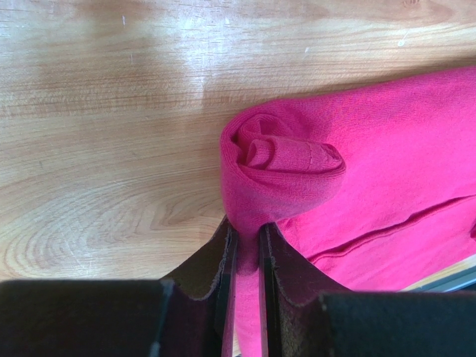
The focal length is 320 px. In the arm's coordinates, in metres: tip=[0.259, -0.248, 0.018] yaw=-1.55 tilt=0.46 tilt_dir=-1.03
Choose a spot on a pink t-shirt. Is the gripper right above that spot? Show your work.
Pink t-shirt: pixel (401, 171)
Going straight down, the gripper lands at: (241, 208)
Error right in the picture ≈ 0.096 m
Error up in the picture ≈ 0.000 m
Picture right, in the arm's axes = (cos(yaw), sin(yaw)) = (cos(-1.55), sin(-1.55)) = (0.021, -1.000)
Picture up, in the arm's axes = (-sin(yaw), cos(yaw)) = (1.000, 0.021)
Move = error right × picture right + error up × picture up = 0.096 × (0.021, -1.000) + 0.000 × (1.000, 0.021) = (0.002, -0.096) m
Goal = tip + move = (0.259, -0.248) + (0.002, -0.096) = (0.261, -0.344) m
Distance to move = √(0.002² + (-0.096)²) = 0.096 m
Lined up (within 0.02 m)? 0.096 ≥ 0.02, so no
